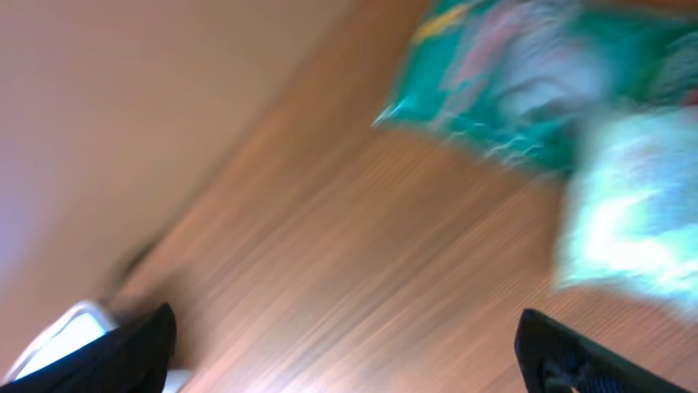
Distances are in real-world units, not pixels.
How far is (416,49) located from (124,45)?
9.72 inches

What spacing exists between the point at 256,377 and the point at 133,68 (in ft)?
1.001

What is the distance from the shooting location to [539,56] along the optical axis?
0.276 metres

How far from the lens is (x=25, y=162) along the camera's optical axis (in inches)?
11.40

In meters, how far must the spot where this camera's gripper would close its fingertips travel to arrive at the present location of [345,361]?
0.247

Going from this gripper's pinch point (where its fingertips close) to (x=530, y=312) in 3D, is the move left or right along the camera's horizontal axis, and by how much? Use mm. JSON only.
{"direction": "right", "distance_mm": 47}

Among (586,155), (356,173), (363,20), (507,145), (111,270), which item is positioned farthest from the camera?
(111,270)

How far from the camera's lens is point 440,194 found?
308 millimetres

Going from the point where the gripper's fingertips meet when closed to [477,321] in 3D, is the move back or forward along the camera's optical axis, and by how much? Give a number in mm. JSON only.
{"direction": "forward", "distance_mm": 180}

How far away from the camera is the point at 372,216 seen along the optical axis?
0.331 metres

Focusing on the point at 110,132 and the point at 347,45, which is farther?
the point at 347,45

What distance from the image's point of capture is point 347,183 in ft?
1.148

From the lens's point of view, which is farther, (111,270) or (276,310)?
(111,270)

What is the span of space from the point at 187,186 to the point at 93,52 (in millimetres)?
181

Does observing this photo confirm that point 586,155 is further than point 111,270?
No

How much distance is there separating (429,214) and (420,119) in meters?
0.087

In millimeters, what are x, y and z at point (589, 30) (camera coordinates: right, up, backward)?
(185, 125, -265)

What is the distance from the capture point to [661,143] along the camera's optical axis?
0.720 feet

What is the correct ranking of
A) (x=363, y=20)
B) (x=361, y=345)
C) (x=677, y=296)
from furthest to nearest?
(x=363, y=20) → (x=361, y=345) → (x=677, y=296)

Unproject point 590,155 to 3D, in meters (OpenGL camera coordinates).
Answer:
(0.174, 0.028, -0.250)

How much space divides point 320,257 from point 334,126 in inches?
5.33

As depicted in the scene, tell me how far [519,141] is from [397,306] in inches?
6.63

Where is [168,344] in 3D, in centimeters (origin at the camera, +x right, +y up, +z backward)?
(-4.6, -3.9, -9.2)

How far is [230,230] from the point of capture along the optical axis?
0.403 metres

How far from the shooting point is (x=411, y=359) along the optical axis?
0.290m

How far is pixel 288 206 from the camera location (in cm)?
37.6

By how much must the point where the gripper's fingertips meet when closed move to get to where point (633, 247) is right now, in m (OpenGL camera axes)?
(0.179, 0.003, -0.123)
